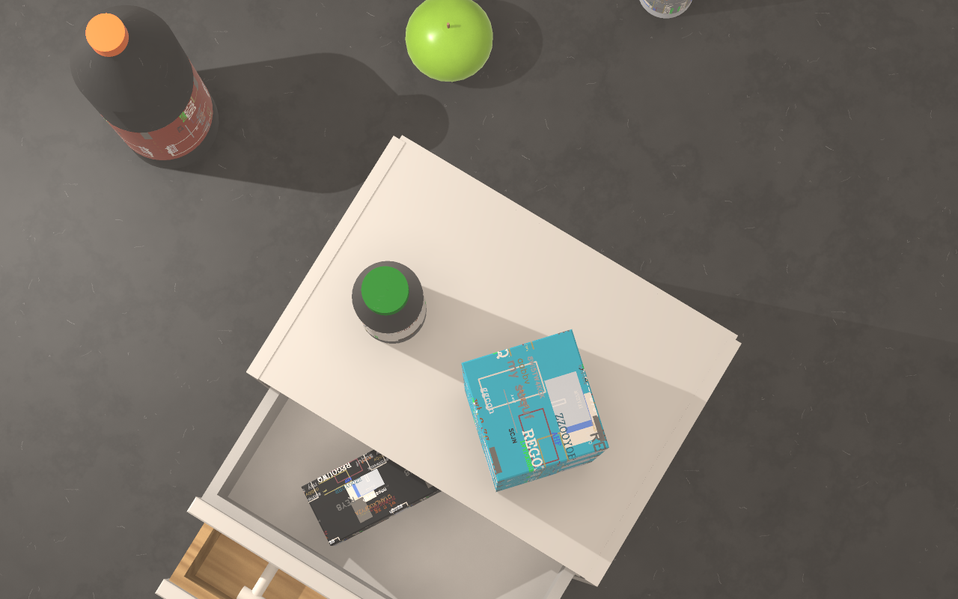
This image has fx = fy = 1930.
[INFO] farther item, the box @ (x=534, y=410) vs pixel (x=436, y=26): Pixel (x=436, y=26)
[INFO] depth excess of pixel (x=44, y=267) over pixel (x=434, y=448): 0.45m
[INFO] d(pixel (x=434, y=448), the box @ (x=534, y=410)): 0.21m
